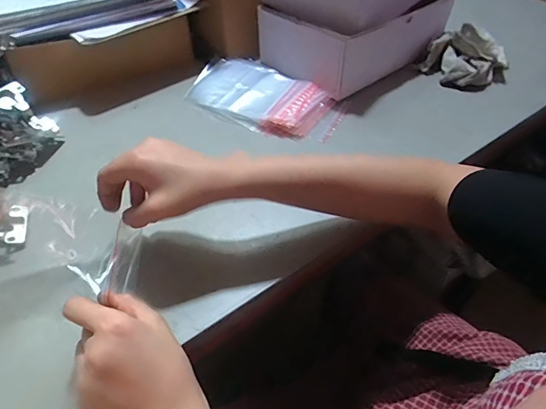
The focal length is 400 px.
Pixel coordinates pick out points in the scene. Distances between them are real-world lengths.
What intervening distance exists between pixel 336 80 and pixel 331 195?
308 mm

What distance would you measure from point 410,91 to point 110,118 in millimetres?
504

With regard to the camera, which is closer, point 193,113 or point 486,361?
point 486,361

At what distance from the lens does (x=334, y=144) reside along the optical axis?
0.601 meters

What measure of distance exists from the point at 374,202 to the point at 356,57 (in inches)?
22.12

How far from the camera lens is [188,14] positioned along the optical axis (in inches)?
26.81

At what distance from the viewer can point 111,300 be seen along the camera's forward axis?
363 millimetres

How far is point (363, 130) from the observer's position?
638 mm

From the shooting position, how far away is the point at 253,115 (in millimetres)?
612

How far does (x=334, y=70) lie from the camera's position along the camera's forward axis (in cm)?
63.6

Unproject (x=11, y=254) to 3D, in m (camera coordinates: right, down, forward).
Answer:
(-0.289, 0.056, 0.437)

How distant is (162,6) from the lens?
641 millimetres

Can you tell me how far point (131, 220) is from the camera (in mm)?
384

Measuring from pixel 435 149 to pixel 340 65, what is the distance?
0.236m

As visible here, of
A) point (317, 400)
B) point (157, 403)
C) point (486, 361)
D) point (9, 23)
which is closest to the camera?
point (157, 403)

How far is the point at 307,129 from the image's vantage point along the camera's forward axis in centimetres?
58.7

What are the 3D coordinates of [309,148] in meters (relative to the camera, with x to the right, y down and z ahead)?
(0.054, -0.085, 0.593)

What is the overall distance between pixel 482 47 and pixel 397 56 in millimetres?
167

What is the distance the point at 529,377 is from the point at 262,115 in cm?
46.0

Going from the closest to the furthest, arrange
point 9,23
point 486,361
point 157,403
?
point 157,403
point 486,361
point 9,23

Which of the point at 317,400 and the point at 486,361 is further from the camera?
the point at 317,400

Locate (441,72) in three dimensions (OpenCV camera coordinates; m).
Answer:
(0.298, -0.234, 0.702)

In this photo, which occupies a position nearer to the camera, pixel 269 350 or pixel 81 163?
pixel 81 163
